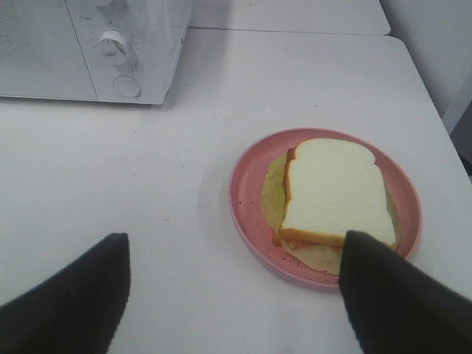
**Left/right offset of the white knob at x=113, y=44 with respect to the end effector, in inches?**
5.3 inches left

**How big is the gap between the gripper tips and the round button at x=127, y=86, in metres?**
0.430 metres

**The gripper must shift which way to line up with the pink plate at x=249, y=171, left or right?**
right

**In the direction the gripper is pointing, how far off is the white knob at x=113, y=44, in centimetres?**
35.8 centimetres

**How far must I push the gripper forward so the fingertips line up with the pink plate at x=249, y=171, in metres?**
0.310 metres

